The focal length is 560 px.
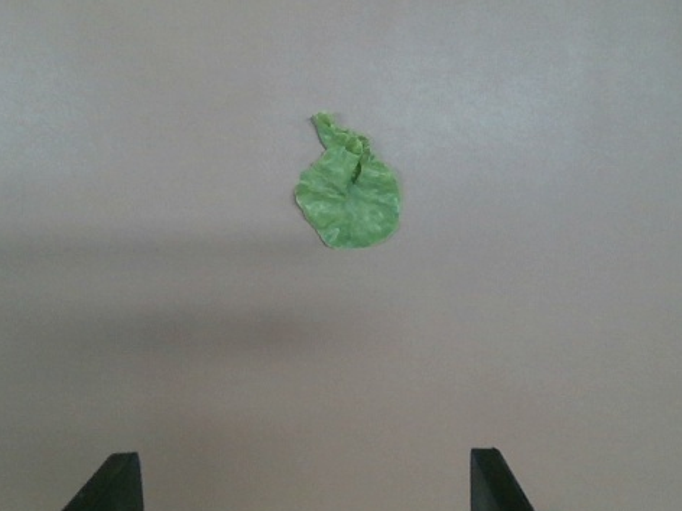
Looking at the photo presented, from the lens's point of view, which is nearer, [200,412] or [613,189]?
[613,189]

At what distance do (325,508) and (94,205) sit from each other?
43.6 cm

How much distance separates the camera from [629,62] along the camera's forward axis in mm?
563

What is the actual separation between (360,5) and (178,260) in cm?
33.1

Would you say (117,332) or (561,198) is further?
(117,332)

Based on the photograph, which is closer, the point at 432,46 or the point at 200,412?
the point at 432,46

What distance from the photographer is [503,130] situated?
22.81 inches

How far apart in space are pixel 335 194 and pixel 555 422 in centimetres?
35.7

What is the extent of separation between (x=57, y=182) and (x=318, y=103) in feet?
0.98

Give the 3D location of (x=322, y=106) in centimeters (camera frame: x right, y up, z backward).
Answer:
(-1.9, 15.6, -58.3)

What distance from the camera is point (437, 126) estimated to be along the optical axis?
581 millimetres

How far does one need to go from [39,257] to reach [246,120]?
0.915 feet

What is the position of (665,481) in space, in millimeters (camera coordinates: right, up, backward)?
(373, -260, -634)

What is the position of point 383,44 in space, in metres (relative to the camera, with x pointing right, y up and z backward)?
(0.044, 0.216, -0.570)

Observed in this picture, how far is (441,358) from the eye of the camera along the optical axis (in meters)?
0.62

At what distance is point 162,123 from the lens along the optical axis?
1.943ft

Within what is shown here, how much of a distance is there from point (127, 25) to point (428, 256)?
15.63 inches

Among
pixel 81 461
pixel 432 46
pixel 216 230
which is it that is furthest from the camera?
pixel 81 461

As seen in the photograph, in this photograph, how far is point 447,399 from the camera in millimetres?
629

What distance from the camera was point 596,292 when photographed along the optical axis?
1.978 feet

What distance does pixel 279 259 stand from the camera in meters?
0.61

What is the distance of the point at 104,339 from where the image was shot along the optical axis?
634mm

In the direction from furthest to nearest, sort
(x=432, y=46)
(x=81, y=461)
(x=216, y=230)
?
(x=81, y=461)
(x=216, y=230)
(x=432, y=46)
